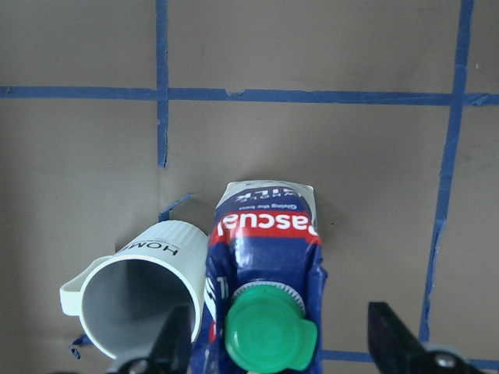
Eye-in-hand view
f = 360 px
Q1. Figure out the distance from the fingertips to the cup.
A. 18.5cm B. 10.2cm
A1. A. 18.5cm

